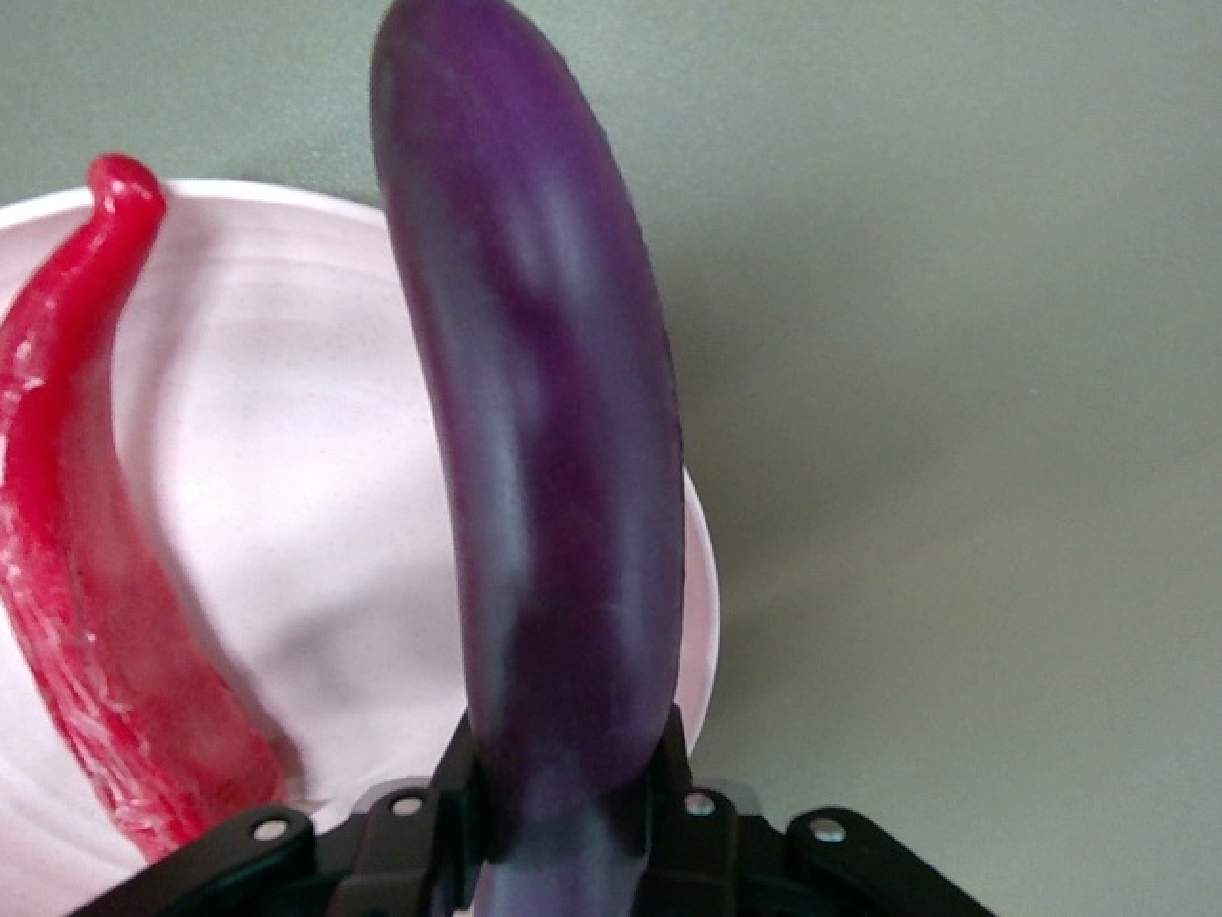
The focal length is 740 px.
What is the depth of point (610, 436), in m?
0.108
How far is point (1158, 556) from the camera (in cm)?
21.9
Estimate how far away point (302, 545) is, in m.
0.175
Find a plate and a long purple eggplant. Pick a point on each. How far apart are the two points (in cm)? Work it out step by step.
Plate: at (273, 421), depth ≈ 16.5 cm
Long purple eggplant: at (516, 234), depth ≈ 9.8 cm
Gap across the image ≈ 6.7 cm
Depth gap = 16.5 - 9.8 = 6.7 cm
Total distance = √(gap across the image² + depth gap²) = √(6.7² + 6.7²) = 9.5 cm
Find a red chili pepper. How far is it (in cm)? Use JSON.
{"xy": [167, 746], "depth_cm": 15.9}
